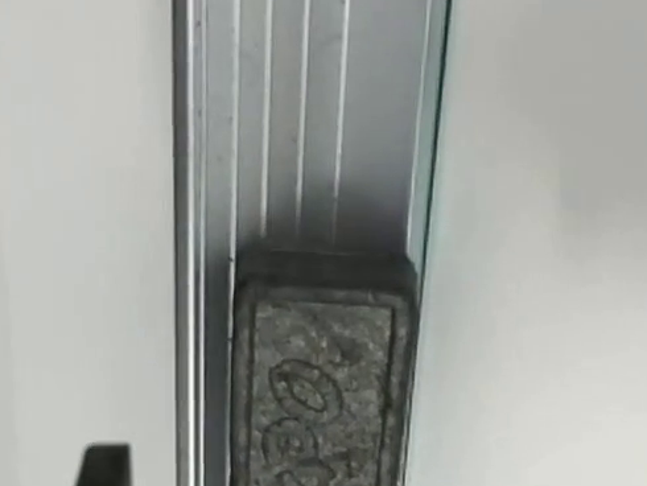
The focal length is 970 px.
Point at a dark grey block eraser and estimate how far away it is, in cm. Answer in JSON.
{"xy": [326, 304], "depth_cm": 25.5}
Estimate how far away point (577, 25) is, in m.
0.240
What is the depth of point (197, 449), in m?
0.286
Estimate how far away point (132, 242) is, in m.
0.414
